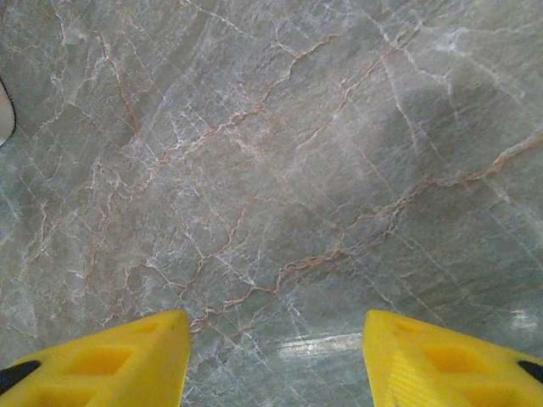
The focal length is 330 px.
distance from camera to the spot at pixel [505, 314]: 9 centimetres
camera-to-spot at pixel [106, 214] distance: 15 centimetres
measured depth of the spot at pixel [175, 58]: 12 centimetres
